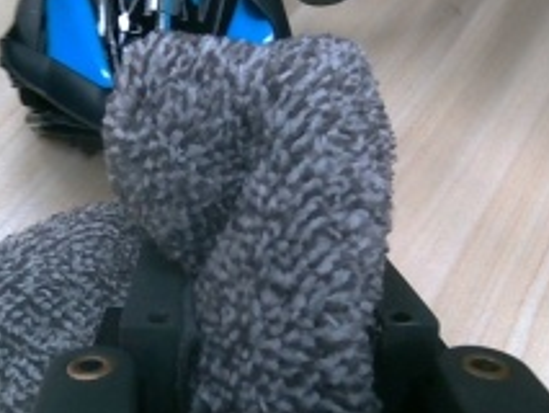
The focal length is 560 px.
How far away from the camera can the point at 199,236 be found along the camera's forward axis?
0.080m

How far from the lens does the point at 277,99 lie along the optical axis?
77mm

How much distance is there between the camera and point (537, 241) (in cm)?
17.5

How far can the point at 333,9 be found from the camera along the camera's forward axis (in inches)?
7.38

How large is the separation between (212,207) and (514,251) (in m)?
0.121

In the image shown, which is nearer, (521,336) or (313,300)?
(313,300)

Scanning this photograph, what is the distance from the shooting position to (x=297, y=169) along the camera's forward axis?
7.4cm

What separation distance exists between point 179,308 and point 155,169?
0.020 m

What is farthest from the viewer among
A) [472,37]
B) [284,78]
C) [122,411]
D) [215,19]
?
[472,37]

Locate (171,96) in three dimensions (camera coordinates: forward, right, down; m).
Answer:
(0.076, -0.014, -0.015)

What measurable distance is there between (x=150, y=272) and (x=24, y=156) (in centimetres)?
7.2

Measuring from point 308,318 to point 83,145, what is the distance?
9.4 centimetres

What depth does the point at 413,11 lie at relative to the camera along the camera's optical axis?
0.652ft

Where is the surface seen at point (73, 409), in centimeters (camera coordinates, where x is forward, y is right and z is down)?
(5.8, -2.2, 2.2)

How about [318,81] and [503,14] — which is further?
[503,14]

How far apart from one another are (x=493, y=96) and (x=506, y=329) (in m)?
0.077

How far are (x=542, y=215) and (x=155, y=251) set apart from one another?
0.449 feet

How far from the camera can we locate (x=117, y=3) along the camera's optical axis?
125 mm

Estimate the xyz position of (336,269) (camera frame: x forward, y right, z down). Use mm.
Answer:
(70, 7, 8)

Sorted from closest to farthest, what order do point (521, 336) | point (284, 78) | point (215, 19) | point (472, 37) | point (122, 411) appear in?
point (122, 411)
point (284, 78)
point (215, 19)
point (521, 336)
point (472, 37)

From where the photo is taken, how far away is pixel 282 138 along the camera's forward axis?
7.5 centimetres

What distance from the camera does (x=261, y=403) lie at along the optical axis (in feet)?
0.215

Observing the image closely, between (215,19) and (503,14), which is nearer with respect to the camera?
(215,19)
